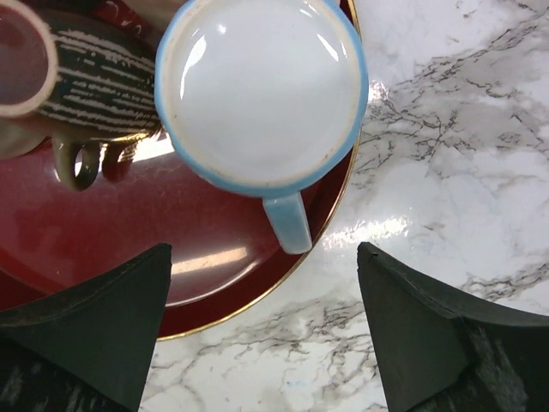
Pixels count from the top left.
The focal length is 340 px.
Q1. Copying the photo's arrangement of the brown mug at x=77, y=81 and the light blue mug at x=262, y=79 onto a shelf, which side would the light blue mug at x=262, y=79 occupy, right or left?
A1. right

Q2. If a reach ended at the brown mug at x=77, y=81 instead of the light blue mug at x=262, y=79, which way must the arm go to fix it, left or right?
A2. right

